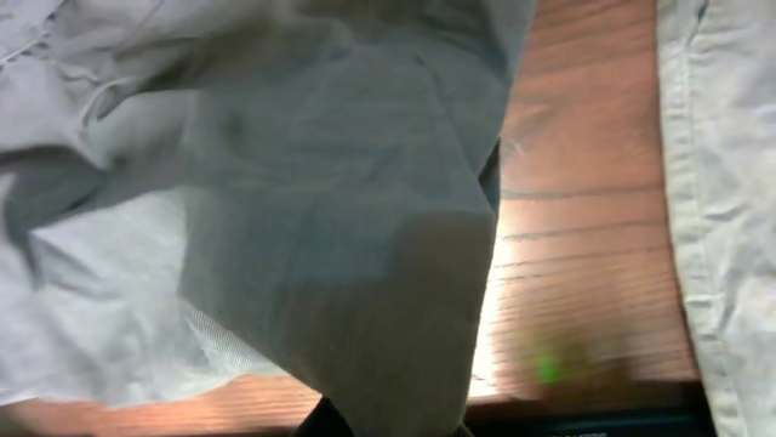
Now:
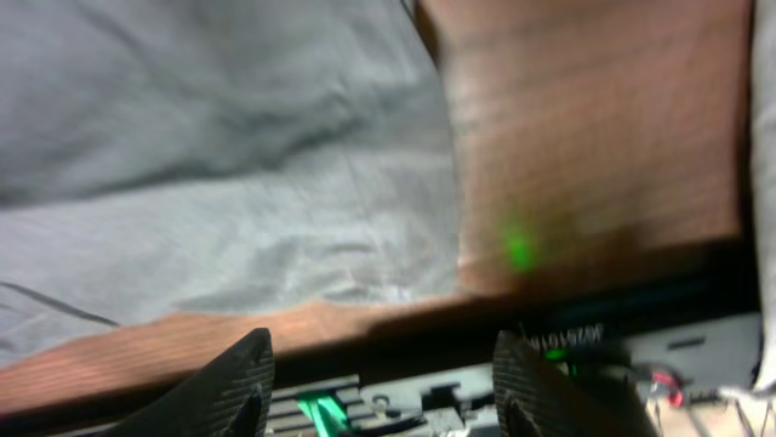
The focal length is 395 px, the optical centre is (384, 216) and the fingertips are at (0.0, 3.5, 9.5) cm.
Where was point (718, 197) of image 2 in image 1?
[681, 348]
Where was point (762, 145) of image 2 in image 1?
[690, 315]
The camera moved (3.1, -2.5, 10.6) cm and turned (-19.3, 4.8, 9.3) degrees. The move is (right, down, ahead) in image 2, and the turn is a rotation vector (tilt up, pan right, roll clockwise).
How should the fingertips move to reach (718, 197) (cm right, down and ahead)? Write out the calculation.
In image 1: (681, 348)
Lens distortion: small
Without the rotation = (681, 348) rotated by (19.3, -4.8, -9.3) degrees = (629, 165)
Disparity in x = 629 - 718 = -89 px
Pixels from centre = 629 - 384 = 245 px
Depth = (focal length * move right - pixels from centre * move ahead) / disparity = (395 * 3.1 - 245 * 10.6) / (-89) = (1224.5 - 2597) / (-89) = -1372.5 / (-89) = 15.4 cm
Right of the camera ≈ 13.2 cm
Down from the camera ≈ -0.8 cm
Offset = (right, down, depth) - fingertips = (13.2, -0.8, 15.4) - (0.0, 3.5, 9.5) = (13.2, -4.3, 5.9) cm
Would closing now pinch that exact spot? no
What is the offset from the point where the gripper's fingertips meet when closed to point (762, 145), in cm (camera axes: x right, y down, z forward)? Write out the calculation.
In image 1: (690, 315)
Lens distortion: small
Without the rotation = (690, 315) rotated by (19.3, -4.8, -9.3) degrees = (639, 134)
Disparity in x = 639 - 762 = -123 px
Pixels from centre = 639 - 384 = 255 px
Depth = (focal length * move right - pixels from centre * move ahead) / disparity = (395 * 3.1 - 255 * 10.6) / (-123) = (1224.5 - 2703) / (-123) = -1478.5 / (-123) = 12.0 cm
Right of the camera = (x - centre x) * depth / focal length = (762 - 384) * 12.0 / 395 = 11.5 cm
Down from the camera = (y - centre y) * depth / focal length = (145 - 216) * 12.0 / 395 = -2.2 cm
Offset = (right, down, depth) - fingertips = (11.5, -2.2, 12.0) - (0.0, 3.5, 9.5) = (11.5, -5.7, 2.5) cm
Would closing now pinch that exact spot? no
